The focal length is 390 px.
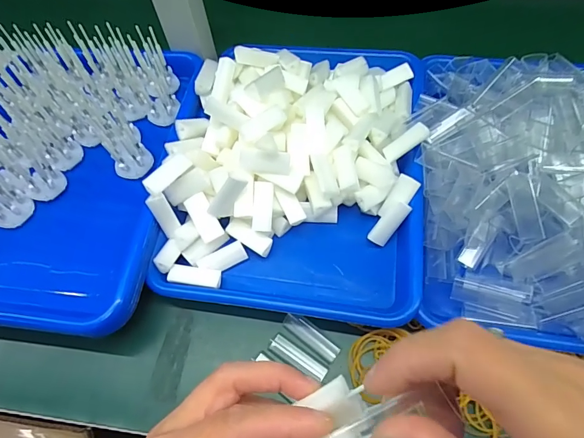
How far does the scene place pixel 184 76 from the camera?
0.470 meters

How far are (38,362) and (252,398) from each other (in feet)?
0.801

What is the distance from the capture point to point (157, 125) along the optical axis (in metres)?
0.448

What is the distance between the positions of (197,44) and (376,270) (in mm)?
330

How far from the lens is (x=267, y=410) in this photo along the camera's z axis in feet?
0.570

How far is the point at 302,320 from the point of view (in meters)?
0.353

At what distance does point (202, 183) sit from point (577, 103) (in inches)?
13.14

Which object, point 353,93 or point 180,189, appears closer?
point 180,189

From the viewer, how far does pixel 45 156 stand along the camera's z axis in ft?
1.333

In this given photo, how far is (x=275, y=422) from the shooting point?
17.0cm

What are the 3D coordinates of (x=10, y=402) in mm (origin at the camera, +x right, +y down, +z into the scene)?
(-241, 157, 336)

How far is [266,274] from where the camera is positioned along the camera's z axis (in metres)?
0.369

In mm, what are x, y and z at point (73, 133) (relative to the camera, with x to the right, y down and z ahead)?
(-238, -93, 428)

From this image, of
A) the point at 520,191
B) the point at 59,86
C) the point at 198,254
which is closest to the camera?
the point at 520,191

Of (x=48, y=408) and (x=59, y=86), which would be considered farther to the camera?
(x=59, y=86)

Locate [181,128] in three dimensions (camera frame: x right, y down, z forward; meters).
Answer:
(-0.111, -0.091, 0.396)

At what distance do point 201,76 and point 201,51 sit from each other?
2.51 inches

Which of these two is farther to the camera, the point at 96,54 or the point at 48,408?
the point at 96,54

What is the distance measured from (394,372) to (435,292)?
0.239 metres

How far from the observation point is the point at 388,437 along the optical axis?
0.474 feet

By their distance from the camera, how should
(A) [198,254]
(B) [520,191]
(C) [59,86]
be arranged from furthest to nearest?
(C) [59,86] > (A) [198,254] > (B) [520,191]

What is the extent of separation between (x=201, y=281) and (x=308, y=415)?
20.7 centimetres

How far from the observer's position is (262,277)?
0.366m
